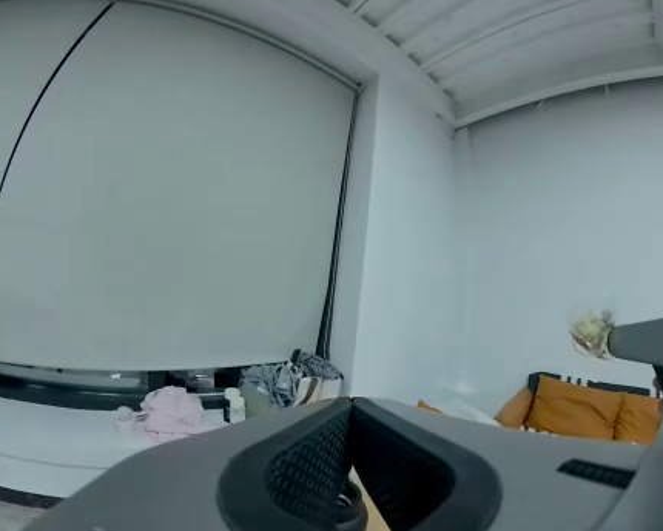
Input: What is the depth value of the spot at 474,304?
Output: It's roughly 54.5 in from the lens.
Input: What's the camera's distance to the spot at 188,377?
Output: Roughly 37.7 in.
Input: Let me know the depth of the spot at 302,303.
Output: The camera is 44.9 in from the spot at 302,303.
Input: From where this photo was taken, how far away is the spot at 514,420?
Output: 28.8 in from the camera.
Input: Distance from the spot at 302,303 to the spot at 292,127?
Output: roughly 35.3 in
